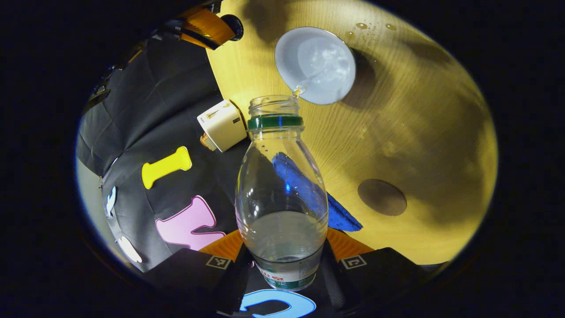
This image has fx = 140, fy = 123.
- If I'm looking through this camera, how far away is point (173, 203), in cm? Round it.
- about 40 centimeters
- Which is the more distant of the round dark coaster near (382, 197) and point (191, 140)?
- point (191, 140)
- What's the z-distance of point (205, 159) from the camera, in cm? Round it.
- about 52 centimeters
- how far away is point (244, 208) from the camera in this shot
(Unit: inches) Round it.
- about 3 inches
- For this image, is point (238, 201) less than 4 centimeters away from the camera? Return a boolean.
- false
